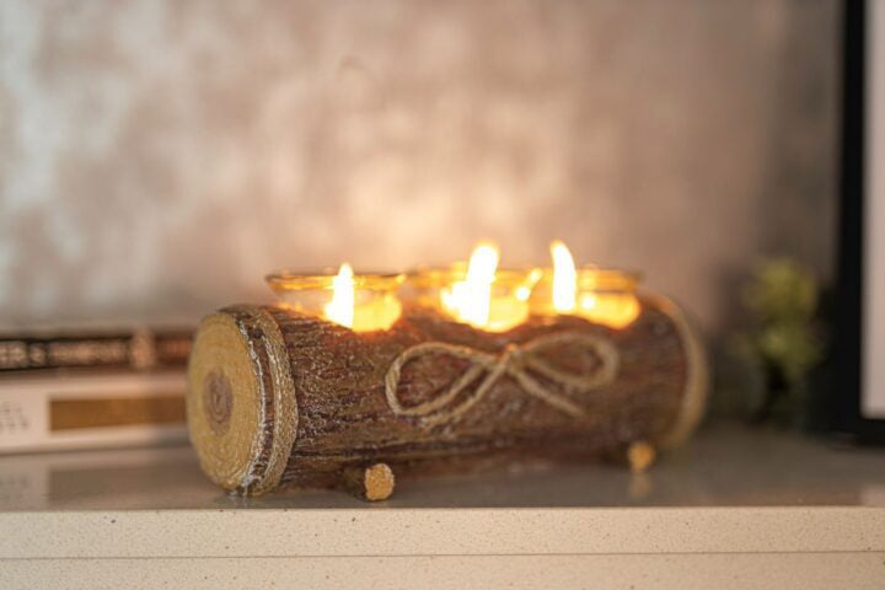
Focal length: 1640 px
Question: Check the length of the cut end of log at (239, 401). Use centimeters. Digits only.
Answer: 6.9

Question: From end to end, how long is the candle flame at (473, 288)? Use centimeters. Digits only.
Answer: 3.5

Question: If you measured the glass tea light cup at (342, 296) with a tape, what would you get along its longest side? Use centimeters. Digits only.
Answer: 5.4

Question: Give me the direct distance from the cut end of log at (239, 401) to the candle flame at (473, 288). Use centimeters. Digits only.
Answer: 11.6

